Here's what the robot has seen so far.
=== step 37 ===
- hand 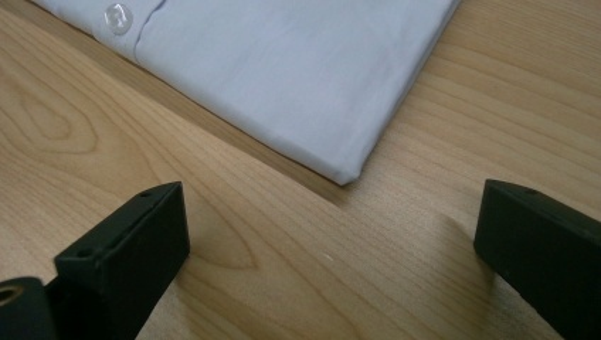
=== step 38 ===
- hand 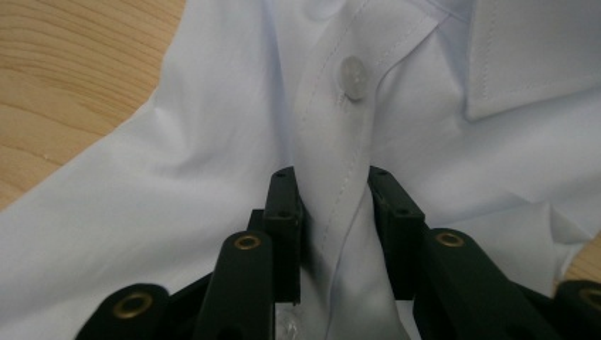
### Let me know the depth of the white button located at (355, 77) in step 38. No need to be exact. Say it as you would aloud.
Ninety-three millimetres.

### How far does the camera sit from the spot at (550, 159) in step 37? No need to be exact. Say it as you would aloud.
One hundred eleven millimetres.

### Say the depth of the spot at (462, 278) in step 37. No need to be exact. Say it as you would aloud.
Ninety-four millimetres.

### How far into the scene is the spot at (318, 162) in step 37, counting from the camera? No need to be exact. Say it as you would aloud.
One hundred one millimetres.

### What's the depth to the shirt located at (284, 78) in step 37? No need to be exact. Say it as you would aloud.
One hundred nine millimetres.

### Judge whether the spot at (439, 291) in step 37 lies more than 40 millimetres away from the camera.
Yes.

